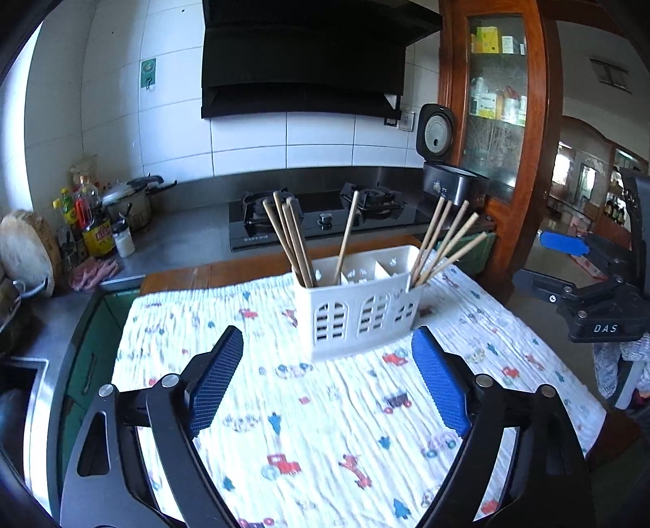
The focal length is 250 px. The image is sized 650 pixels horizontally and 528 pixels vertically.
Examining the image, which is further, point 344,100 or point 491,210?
point 491,210

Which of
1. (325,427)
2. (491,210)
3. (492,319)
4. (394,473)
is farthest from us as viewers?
(491,210)

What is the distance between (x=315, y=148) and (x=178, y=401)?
1.158 meters

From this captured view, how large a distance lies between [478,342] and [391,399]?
0.684 ft

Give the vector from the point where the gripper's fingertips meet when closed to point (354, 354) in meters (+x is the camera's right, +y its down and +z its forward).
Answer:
(0.041, 0.110, 0.243)

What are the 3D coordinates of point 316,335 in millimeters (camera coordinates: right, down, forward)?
(-16, 100, 333)

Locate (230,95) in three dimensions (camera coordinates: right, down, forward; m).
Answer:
(-0.381, -0.659, 0.772)

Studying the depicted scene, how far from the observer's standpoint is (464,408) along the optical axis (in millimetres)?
64

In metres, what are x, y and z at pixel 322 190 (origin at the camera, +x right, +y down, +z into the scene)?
(-0.024, -0.345, 1.163)

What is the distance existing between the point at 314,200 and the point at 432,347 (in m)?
1.000

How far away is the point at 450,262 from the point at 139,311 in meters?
0.586

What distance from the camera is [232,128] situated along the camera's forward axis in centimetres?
89.5

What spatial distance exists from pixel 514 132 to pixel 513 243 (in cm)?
53.4

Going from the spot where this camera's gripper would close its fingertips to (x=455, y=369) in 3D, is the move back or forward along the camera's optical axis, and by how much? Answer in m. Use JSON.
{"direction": "back", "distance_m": 0.049}

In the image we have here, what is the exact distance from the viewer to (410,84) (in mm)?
1022

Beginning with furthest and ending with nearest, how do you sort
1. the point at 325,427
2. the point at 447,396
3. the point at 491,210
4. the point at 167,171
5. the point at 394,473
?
the point at 491,210 > the point at 167,171 > the point at 325,427 > the point at 394,473 > the point at 447,396

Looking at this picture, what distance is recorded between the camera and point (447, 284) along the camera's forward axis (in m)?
0.542

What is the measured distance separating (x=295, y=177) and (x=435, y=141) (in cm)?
72.4

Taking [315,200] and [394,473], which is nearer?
[394,473]

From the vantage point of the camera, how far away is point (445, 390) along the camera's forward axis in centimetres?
7.9

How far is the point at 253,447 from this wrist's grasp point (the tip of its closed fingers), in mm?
236

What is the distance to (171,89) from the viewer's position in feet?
2.266

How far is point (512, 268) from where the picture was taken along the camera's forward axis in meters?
1.012

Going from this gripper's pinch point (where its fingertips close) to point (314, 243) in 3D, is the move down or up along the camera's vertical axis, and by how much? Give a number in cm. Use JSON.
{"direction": "up", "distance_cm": 9.0}

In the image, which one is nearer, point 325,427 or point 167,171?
point 325,427

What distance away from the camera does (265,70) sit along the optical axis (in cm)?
73.0

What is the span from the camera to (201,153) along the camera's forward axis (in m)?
0.897
